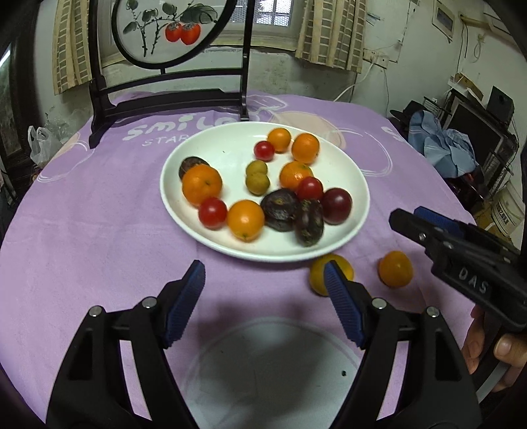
Is the red tomato seen at x=213, y=209 narrow enough to fit between fingers that open to 1 cm?
A. No
B. Yes
A
From the camera's point of view, does the red tomato seen at x=213, y=209 need to move closer or farther to get to the large white plate seen at x=226, y=146?
A. closer
B. farther
B
Depth relative to the camera, the large white plate seen at x=226, y=146 vs the bright orange fruit seen at x=202, y=181: closer or farther?
A. closer
B. farther
B
